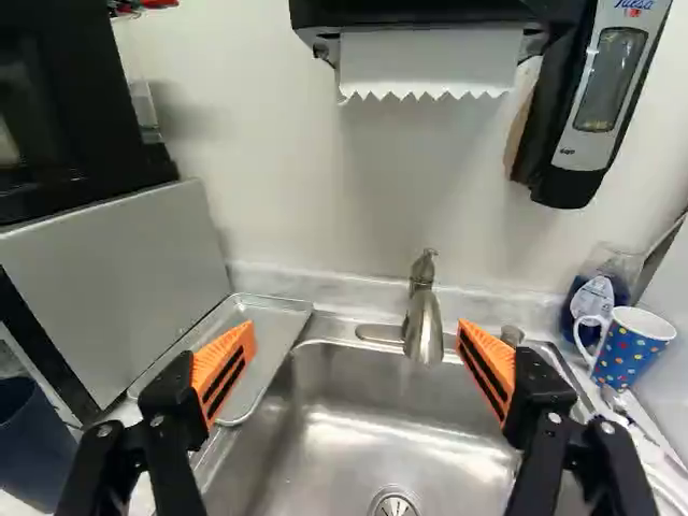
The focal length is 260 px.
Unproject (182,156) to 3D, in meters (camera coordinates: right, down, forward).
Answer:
(-0.382, -0.254, 0.563)

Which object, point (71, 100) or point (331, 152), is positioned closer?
point (71, 100)

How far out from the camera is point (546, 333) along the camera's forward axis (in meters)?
0.544

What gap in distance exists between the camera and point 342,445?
53.4cm

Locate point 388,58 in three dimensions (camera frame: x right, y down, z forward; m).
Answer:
(0.037, -0.223, 0.264)

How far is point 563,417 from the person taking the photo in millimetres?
106

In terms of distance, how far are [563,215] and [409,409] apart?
1.599 feet

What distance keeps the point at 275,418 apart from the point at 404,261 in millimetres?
404

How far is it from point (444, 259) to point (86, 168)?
2.014 feet

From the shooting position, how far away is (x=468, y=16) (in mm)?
227

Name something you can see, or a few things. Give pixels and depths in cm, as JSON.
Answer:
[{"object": "spotted mug", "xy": [631, 347], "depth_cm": 38.3}, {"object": "towel dispenser", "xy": [424, 14], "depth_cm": 23.0}, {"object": "steel sink", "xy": [371, 421], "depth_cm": 56.1}, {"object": "soap bottle", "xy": [593, 303], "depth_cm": 45.1}]

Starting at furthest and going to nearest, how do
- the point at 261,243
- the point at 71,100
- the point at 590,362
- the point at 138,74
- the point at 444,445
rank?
1. the point at 261,243
2. the point at 444,445
3. the point at 590,362
4. the point at 138,74
5. the point at 71,100

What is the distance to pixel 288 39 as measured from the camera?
0.421m

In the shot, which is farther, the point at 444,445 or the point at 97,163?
the point at 444,445

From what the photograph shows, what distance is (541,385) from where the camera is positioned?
11.0cm

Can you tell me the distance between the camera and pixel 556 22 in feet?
0.732

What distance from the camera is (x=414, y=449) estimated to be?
0.523 meters

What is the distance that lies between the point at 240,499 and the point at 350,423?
25.1 cm
